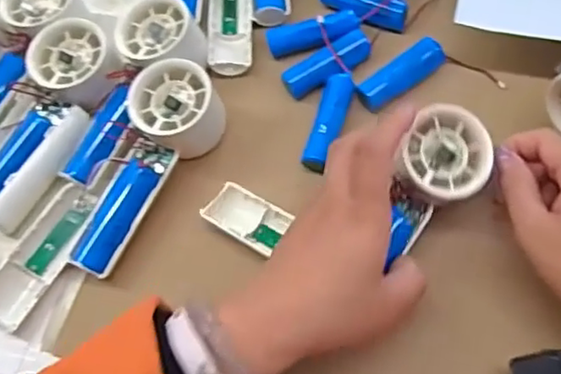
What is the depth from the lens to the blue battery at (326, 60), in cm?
47.4
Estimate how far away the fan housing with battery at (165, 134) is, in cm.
43.1
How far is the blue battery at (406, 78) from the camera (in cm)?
46.5
